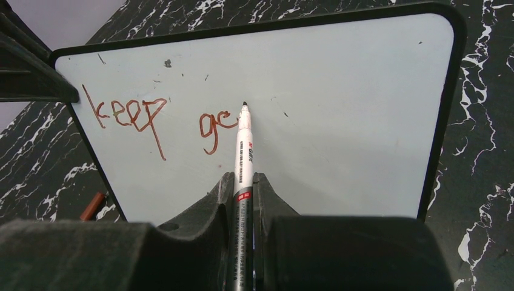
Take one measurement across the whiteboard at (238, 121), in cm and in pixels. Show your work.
Actual span ≈ 28.6 cm
Edge pixels: (80, 128), (438, 114)
Span in the image = √((438 - 80)² + (128 - 114)²) = 358 px
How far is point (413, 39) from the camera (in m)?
0.144
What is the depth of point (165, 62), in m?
0.189
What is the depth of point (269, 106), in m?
0.185
